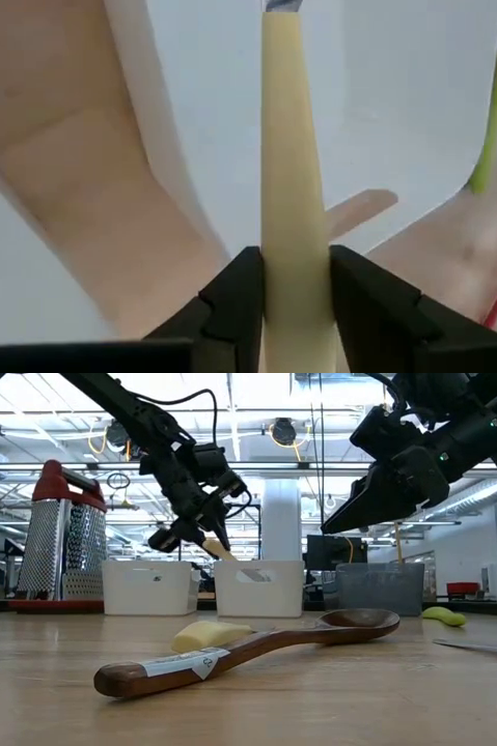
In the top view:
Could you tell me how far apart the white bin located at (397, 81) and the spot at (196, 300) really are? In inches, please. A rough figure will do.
It's about 7 inches.
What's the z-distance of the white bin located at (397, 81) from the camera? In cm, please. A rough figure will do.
Close to 19 centimeters.
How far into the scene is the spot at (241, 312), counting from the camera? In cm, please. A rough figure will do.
It's roughly 7 centimeters from the lens.
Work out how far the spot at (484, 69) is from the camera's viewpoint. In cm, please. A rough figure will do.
Its depth is about 16 centimeters.
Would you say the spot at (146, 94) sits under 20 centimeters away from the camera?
Yes
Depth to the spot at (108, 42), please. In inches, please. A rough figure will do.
It's roughly 6 inches from the lens.
